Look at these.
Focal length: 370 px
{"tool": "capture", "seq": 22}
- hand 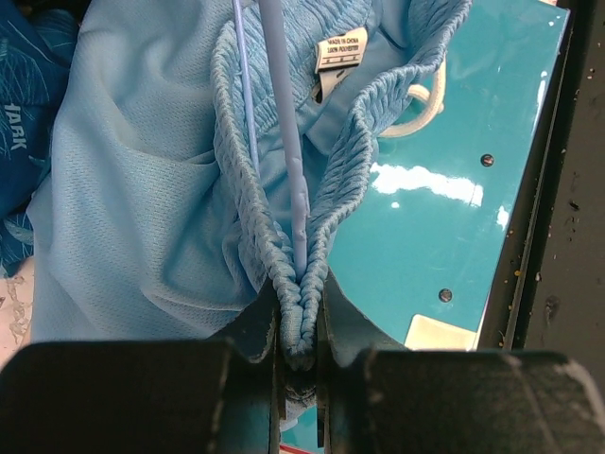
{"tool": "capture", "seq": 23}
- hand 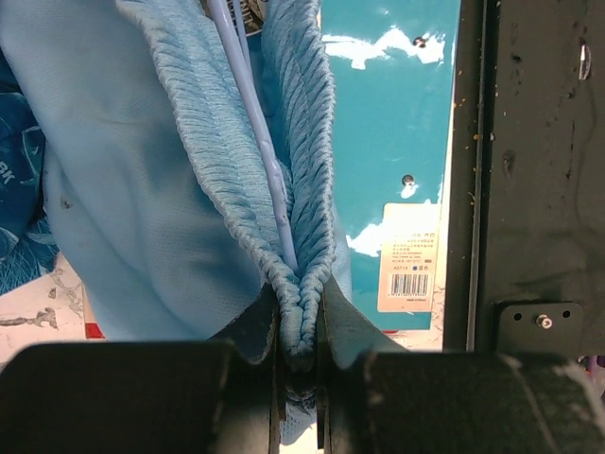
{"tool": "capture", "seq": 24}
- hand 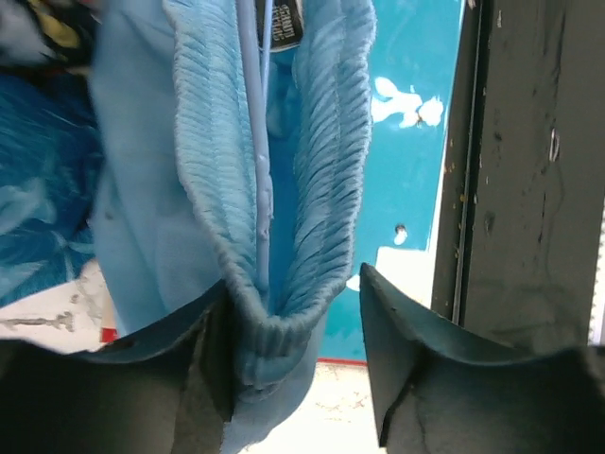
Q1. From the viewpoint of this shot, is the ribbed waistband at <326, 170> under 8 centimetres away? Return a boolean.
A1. false

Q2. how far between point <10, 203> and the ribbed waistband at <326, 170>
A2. approximately 14.6 centimetres

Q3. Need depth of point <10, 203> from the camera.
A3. approximately 16.8 centimetres

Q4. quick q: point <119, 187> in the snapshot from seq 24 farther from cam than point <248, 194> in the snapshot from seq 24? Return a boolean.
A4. true

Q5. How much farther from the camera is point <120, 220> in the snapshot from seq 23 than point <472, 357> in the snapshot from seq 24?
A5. 12.6 centimetres

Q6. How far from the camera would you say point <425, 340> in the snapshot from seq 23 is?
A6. approximately 30.3 centimetres

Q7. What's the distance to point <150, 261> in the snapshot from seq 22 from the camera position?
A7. approximately 15.1 centimetres

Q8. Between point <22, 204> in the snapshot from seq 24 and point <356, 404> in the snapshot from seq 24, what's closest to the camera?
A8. point <22, 204> in the snapshot from seq 24

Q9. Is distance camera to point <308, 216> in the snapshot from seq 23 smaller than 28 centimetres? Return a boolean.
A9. true

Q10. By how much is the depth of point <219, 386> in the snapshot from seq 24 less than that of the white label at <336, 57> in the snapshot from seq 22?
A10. 7.5 centimetres

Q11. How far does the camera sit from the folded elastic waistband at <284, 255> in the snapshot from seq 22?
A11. approximately 11.7 centimetres

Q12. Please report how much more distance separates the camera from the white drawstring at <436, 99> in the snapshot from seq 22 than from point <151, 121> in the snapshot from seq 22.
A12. approximately 3.8 centimetres

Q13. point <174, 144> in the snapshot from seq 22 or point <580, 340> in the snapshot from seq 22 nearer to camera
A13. point <174, 144> in the snapshot from seq 22

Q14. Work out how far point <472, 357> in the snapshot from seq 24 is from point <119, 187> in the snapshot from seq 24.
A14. approximately 21.9 centimetres

